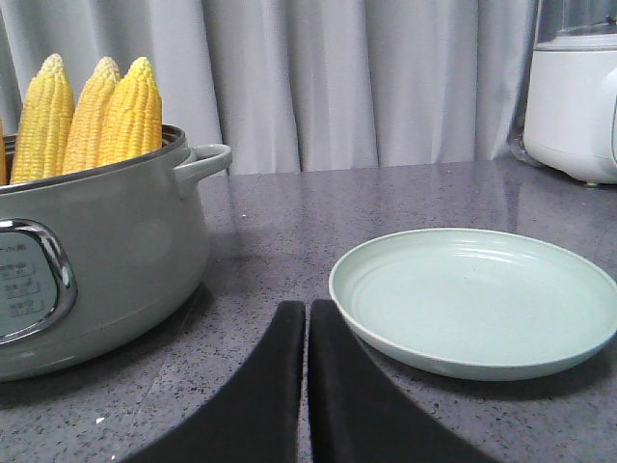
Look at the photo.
### After a horizontal flip of this photo, the gripper would be on which side of the corn: right or left?
Left

### Suppose the picture were reflected as in a mirror. Where would the gripper sit relative to the corn, right or left?
Left

